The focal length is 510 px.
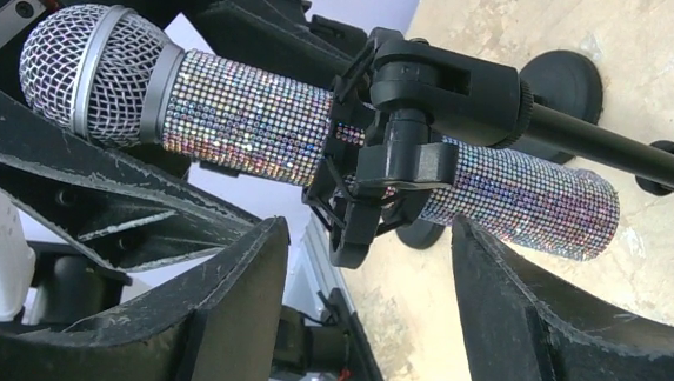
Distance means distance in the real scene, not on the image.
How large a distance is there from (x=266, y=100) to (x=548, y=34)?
40.1cm

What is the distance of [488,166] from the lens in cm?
17.8

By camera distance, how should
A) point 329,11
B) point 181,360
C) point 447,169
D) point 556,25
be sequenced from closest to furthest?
point 181,360, point 447,169, point 556,25, point 329,11

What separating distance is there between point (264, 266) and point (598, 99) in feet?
1.248

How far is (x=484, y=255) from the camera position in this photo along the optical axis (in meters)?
0.107

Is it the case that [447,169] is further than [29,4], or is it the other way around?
[29,4]

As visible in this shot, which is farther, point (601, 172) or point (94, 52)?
point (601, 172)

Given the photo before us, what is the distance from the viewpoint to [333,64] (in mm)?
205

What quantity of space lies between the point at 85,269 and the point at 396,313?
13.93 inches

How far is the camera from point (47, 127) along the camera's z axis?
0.168m

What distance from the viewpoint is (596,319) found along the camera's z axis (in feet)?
0.241

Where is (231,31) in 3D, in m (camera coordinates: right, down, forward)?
(-0.045, -0.068, 0.218)

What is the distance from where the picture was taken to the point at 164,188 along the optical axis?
0.558ft

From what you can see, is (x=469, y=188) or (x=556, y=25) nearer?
(x=469, y=188)

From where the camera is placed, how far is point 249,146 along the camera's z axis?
0.564 feet

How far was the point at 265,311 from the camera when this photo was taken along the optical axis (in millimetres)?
123

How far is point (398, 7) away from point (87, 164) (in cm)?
69.7

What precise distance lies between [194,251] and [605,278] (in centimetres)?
32.0

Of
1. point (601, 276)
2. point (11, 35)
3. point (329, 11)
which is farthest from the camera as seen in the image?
point (329, 11)

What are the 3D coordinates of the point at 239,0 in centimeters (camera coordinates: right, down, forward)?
(-4.0, -7.8, 20.9)

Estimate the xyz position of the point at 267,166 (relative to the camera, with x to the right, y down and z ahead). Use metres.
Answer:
(-0.023, -0.008, 0.175)

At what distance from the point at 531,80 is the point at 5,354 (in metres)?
0.482

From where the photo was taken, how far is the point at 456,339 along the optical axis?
1.738 ft
